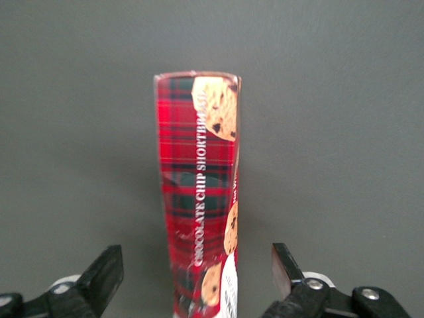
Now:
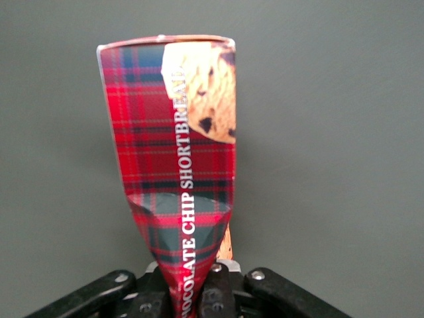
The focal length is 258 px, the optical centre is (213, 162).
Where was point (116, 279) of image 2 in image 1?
on the gripper
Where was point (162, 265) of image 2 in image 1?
on the gripper
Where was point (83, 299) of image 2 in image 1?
on the gripper
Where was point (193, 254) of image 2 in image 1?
moved
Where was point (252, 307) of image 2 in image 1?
on the gripper
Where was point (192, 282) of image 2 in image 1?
moved
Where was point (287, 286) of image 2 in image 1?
on the gripper
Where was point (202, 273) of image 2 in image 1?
on the gripper
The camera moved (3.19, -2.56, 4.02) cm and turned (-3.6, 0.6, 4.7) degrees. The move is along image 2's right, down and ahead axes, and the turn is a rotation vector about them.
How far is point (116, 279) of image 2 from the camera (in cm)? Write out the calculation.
Same point in image 1: it moves with the camera, so can't triangulate
Depth by eye ≈ 10.6 cm
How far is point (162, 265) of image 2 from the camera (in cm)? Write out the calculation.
Same point in image 1: it moves with the camera, so can't triangulate
Depth by eye ≈ 9.8 cm
